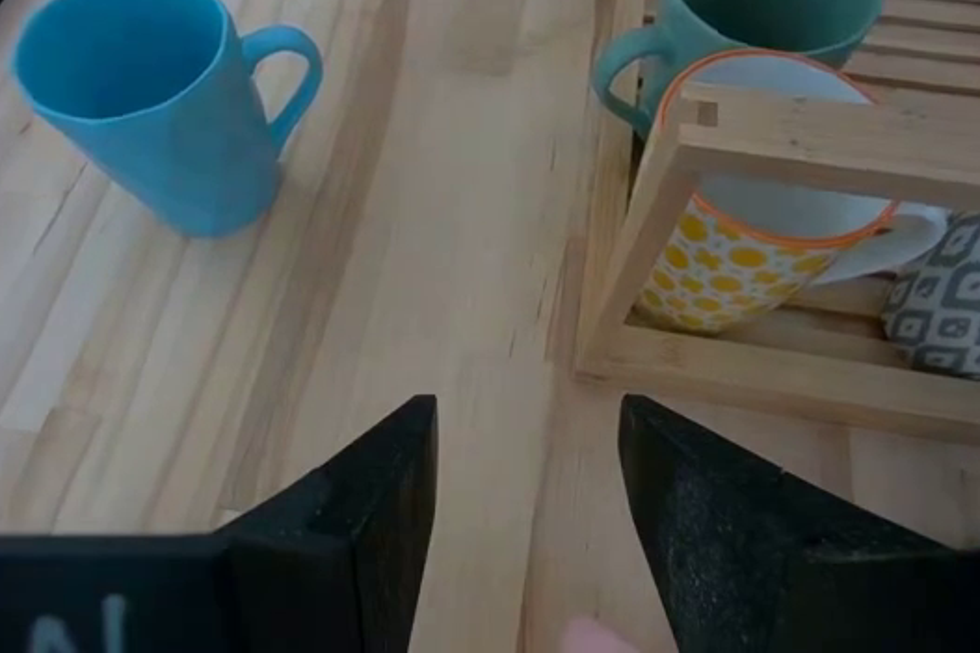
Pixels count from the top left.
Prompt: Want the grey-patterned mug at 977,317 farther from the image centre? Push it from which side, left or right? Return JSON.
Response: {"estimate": "left"}

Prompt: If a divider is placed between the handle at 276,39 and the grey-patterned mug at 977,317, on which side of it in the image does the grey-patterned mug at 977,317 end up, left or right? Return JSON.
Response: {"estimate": "right"}

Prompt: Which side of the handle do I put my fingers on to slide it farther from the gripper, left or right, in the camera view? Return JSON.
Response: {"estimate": "right"}

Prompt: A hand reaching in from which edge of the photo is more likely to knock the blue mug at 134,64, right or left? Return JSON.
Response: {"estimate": "left"}

